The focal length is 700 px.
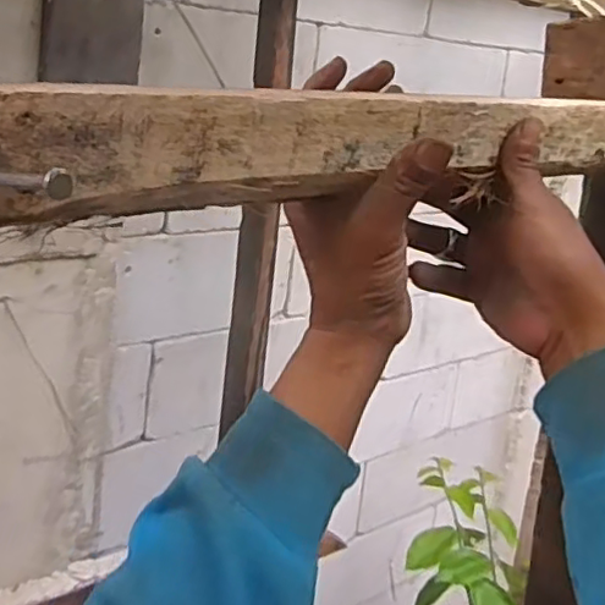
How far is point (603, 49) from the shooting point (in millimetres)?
569

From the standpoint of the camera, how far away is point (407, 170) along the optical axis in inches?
13.17

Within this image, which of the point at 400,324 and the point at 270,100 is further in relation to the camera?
the point at 400,324

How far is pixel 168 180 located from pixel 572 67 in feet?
1.512

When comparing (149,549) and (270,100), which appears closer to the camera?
(270,100)

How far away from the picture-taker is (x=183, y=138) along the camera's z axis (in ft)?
0.898

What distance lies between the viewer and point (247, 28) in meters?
1.171

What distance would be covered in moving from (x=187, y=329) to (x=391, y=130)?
102.5 centimetres

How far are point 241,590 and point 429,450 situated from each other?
1661 mm

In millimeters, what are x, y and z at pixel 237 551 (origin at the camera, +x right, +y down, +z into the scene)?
(-29, 102, 335)

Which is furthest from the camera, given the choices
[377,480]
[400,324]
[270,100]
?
[377,480]

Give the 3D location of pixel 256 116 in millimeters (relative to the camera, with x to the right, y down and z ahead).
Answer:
(-20, -81, 292)

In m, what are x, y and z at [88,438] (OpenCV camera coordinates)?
(-0.364, 0.213, 1.249)

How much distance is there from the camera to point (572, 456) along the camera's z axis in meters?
0.372

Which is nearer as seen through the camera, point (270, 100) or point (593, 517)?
point (270, 100)

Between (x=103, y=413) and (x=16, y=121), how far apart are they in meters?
1.084

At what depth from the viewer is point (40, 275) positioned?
1103 mm

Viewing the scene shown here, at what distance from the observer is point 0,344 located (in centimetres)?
110.5

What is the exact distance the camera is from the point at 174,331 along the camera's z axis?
1.313 metres

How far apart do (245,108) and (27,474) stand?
1.070 meters

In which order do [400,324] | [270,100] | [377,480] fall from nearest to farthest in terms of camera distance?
[270,100]
[400,324]
[377,480]

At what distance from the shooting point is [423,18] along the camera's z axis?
4.642 ft

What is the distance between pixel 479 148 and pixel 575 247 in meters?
0.074
